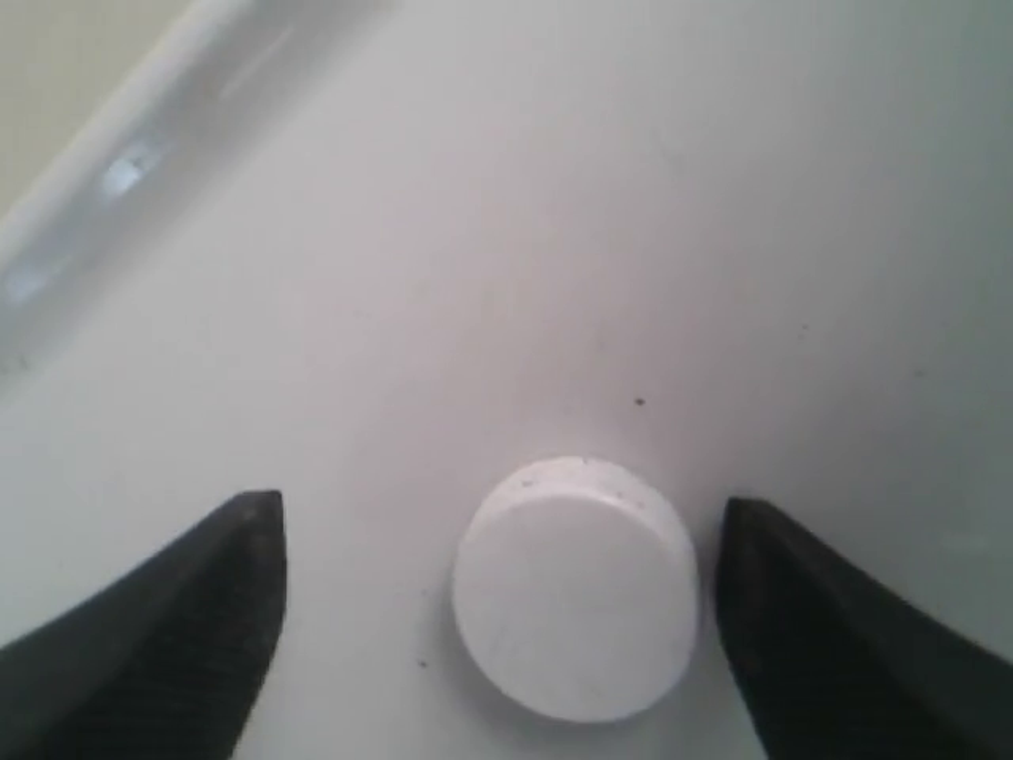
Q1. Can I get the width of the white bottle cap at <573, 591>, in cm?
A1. around 4.0 cm

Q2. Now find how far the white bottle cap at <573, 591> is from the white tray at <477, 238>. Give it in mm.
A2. around 61 mm

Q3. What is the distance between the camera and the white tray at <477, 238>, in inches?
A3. around 5.2 in

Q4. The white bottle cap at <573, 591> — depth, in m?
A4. around 0.127 m

